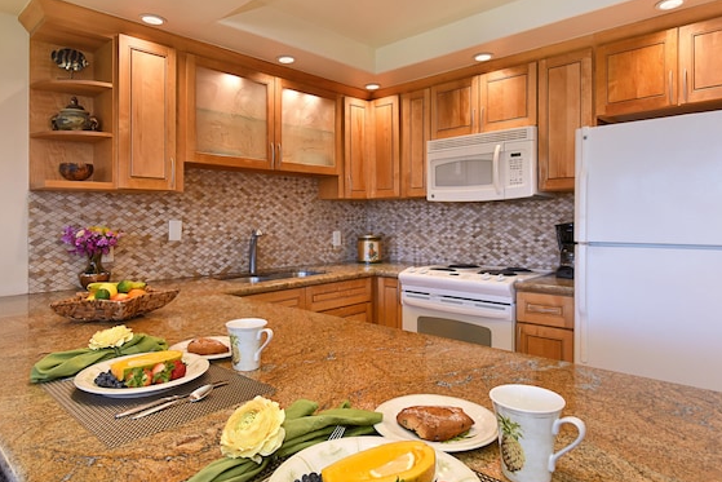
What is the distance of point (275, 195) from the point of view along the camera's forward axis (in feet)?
11.1

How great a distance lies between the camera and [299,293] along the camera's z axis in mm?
2819

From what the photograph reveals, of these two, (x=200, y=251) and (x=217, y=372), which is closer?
(x=217, y=372)

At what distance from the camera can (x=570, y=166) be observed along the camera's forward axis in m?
2.68

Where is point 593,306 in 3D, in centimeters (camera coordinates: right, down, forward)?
(109, 31, 222)

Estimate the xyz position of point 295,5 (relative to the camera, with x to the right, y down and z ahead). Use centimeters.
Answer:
(-36, -128, 249)

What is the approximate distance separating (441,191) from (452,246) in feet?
1.82

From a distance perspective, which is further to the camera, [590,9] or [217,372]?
[590,9]

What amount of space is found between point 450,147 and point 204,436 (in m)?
2.68

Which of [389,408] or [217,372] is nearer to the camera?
[389,408]

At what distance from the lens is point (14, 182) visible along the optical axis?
220 cm

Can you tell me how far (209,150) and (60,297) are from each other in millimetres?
1090

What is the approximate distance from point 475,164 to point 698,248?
4.42ft

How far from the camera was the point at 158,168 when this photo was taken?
241 centimetres

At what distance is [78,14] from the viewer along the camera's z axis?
2.05 meters

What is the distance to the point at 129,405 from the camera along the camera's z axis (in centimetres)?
91

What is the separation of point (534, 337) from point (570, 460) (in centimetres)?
198

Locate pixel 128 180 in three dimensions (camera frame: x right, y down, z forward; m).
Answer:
(-1.17, -0.31, 2.29)

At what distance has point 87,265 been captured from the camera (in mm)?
2409

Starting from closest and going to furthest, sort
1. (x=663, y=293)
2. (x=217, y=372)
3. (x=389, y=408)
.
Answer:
(x=389, y=408) → (x=217, y=372) → (x=663, y=293)

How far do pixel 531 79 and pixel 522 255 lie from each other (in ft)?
3.77

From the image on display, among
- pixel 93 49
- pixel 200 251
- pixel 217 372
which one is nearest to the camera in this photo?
pixel 217 372

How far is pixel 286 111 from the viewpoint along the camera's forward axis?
3055 millimetres
